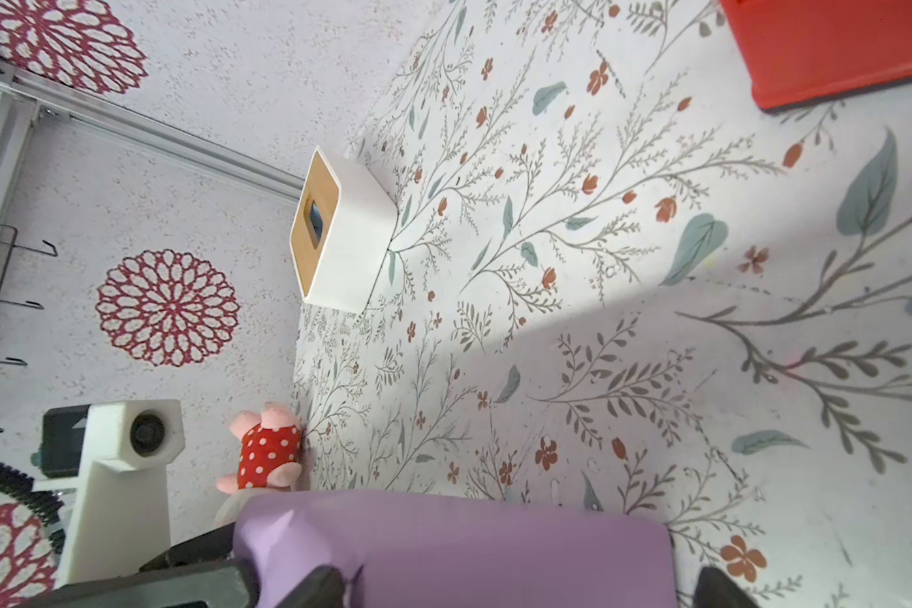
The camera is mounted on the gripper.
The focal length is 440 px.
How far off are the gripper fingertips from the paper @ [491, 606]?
about 0.032 m
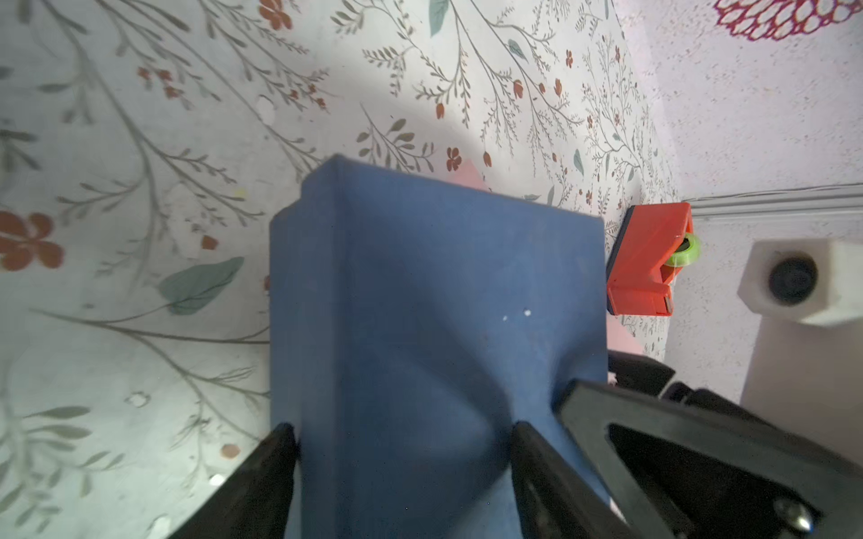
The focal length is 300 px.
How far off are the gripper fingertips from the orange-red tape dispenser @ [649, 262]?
about 0.428 m
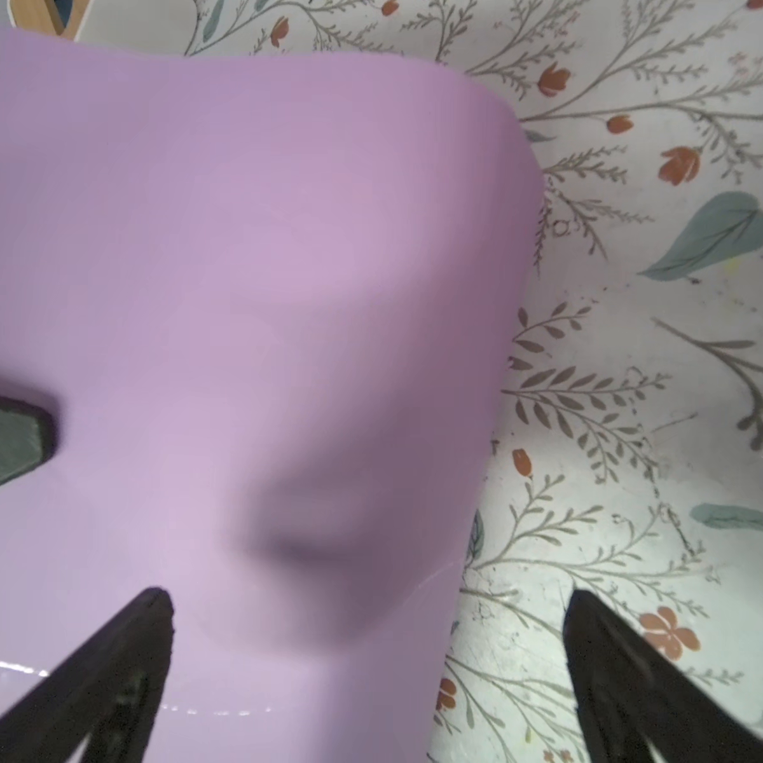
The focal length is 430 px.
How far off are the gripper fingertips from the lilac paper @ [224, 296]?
about 0.085 m
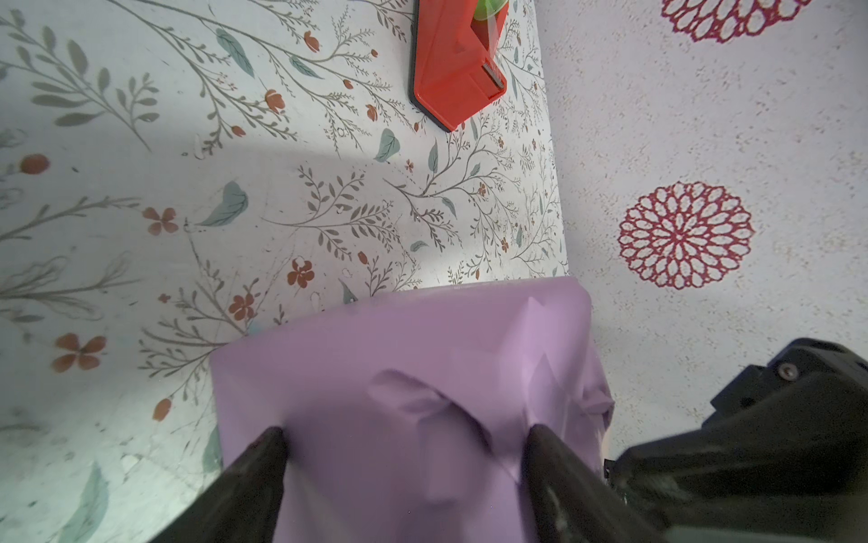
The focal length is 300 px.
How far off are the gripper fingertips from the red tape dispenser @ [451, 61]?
about 0.256 m
